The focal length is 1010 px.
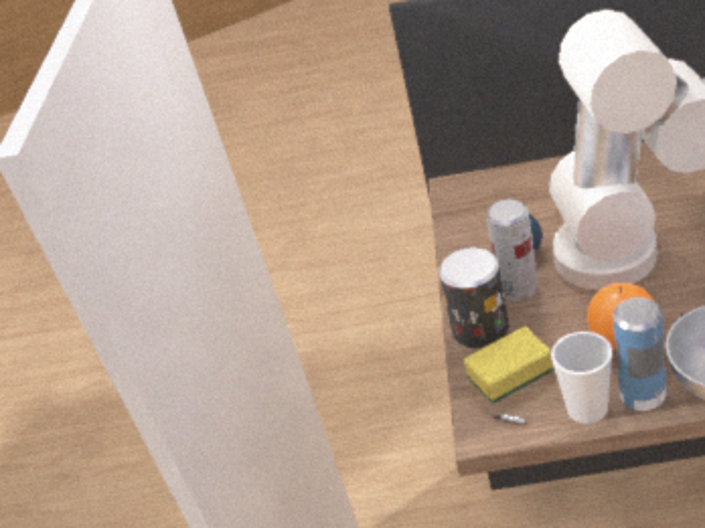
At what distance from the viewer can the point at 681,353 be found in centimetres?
114.8

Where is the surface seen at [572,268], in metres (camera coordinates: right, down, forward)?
(0.288, 0.005, 1.299)

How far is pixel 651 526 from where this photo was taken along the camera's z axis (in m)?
2.019

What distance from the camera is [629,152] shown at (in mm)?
1204

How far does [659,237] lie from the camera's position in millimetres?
1357

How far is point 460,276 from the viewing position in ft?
3.982

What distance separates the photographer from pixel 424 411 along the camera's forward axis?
2.418m

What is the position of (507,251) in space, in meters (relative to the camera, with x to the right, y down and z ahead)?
(0.197, -0.016, 1.264)

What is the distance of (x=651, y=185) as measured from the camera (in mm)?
1453

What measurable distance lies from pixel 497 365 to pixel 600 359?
128 mm

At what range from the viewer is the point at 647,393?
43.46 inches

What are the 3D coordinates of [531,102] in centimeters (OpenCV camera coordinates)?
(28.7, -25.9, 159.7)

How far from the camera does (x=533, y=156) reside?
166.0cm
